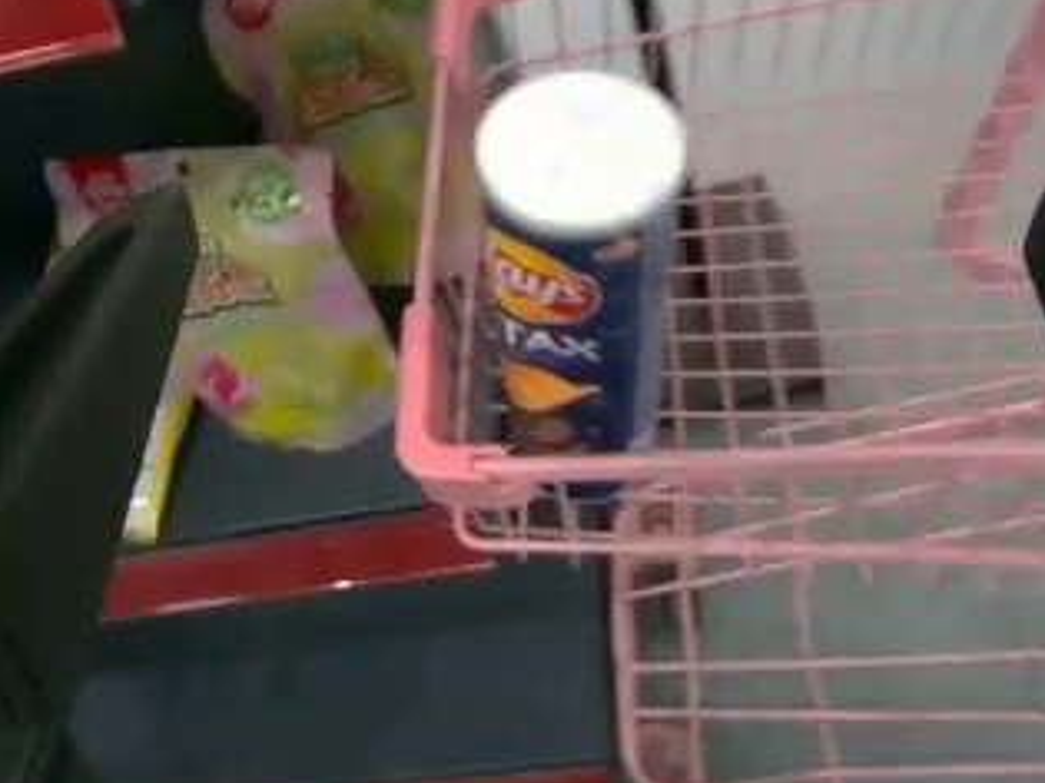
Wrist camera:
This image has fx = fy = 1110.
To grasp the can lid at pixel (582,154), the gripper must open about 7cm.
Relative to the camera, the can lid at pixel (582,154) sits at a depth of 36cm.
